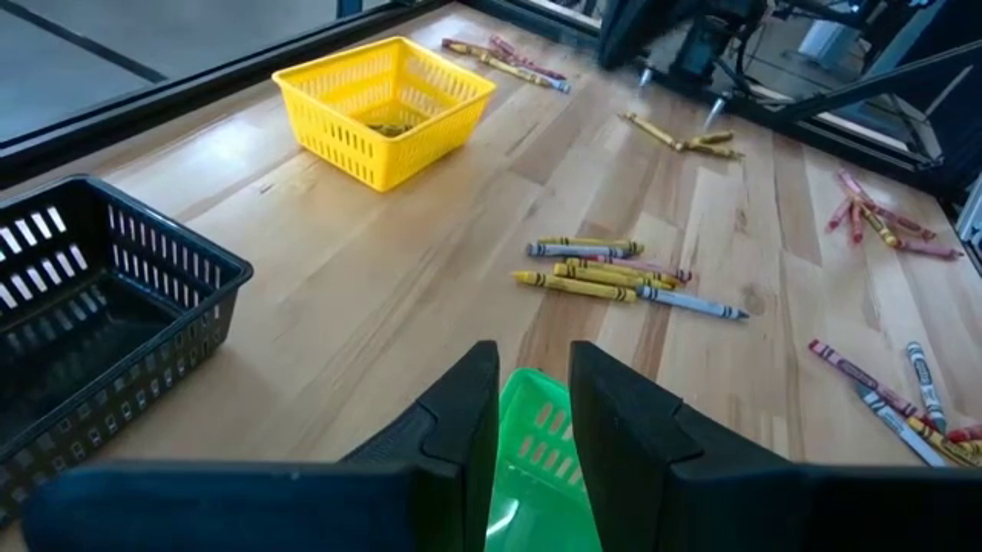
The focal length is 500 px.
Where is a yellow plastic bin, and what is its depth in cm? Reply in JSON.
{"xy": [384, 83], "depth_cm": 46.2}
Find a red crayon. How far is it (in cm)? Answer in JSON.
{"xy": [901, 405], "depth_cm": 34.8}
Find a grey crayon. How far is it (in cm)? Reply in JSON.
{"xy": [915, 353], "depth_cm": 39.7}
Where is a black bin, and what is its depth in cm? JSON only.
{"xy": [120, 284], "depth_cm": 26.8}
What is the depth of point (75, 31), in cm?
203.5
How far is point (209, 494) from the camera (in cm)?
3.4
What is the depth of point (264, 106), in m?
0.427
